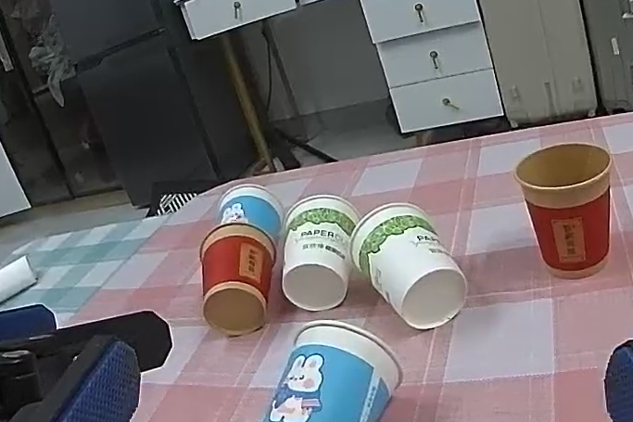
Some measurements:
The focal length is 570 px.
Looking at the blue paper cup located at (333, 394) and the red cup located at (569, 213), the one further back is the red cup.
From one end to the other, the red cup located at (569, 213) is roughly 10.2 cm.
